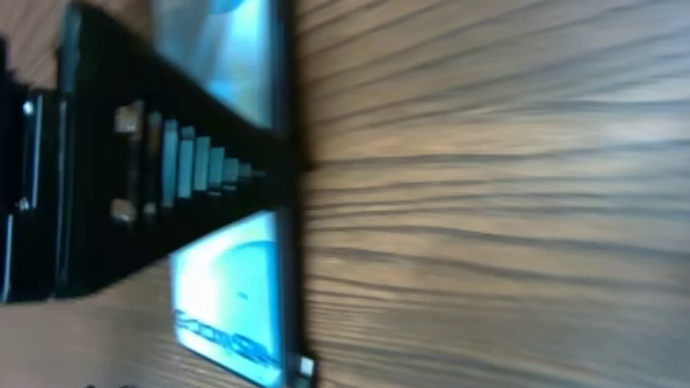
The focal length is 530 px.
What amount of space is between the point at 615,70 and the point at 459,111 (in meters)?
0.043

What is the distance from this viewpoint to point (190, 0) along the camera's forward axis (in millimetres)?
206

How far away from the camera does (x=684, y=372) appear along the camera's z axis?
0.118 meters

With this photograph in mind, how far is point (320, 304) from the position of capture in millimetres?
193

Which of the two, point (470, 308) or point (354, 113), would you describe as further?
point (354, 113)

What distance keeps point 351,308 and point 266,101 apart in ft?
0.250

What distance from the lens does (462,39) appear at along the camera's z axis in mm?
149

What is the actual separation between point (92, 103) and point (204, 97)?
0.032 m

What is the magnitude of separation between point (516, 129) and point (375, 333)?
0.270 feet

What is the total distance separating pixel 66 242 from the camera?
114 mm

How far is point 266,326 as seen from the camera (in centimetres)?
19.1

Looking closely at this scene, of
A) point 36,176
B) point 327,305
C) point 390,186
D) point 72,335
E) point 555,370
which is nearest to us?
point 36,176

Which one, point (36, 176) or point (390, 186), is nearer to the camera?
point (36, 176)

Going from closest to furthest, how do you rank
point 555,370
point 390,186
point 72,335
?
point 555,370 < point 390,186 < point 72,335

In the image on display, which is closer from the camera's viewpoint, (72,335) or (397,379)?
(397,379)

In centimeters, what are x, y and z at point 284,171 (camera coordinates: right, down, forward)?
(-1.8, -0.7, 16.8)

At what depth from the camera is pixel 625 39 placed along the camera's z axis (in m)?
0.122

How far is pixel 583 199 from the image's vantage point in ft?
0.428

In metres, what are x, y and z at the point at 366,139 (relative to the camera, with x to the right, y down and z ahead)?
(0.007, -0.017, 0.173)

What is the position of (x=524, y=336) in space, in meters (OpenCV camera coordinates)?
(0.051, 0.040, 0.143)

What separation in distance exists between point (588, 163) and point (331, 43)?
0.092m

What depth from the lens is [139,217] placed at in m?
0.128

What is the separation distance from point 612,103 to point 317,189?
0.100 m
